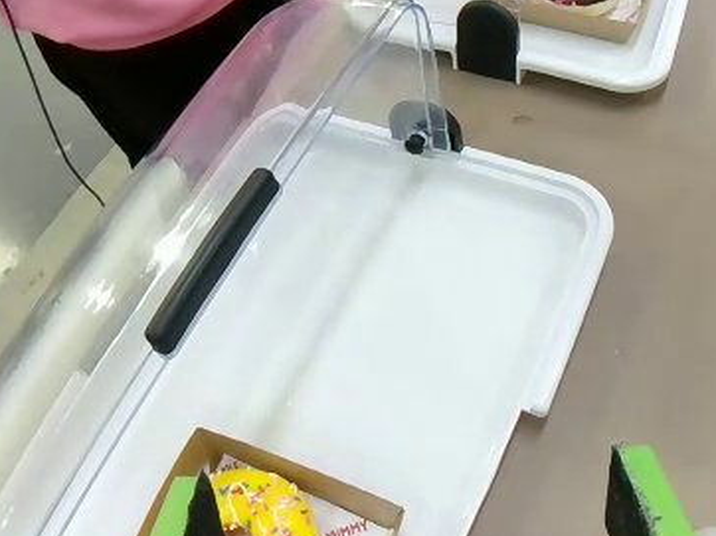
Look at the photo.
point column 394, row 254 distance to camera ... 51.6 centimeters
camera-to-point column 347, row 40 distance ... 38.8 centimeters
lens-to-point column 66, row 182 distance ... 194.7 centimeters
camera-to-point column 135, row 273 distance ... 31.3 centimeters
